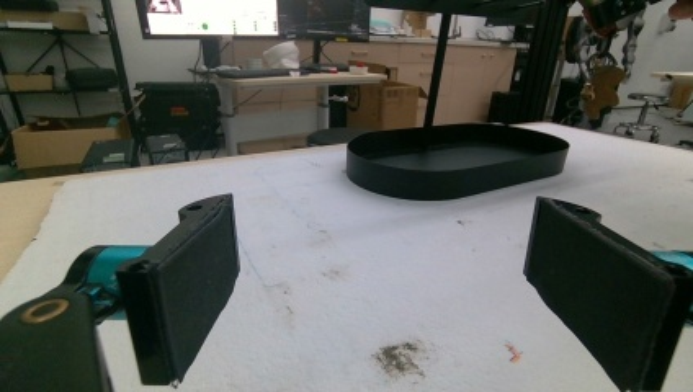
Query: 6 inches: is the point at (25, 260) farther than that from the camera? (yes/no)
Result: yes
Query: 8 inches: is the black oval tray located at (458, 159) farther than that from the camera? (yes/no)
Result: yes
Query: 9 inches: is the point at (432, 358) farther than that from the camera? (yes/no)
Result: no
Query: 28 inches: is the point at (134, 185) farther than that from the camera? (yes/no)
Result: no
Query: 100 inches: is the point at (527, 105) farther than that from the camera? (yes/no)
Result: no
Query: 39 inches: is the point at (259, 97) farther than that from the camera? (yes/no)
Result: yes
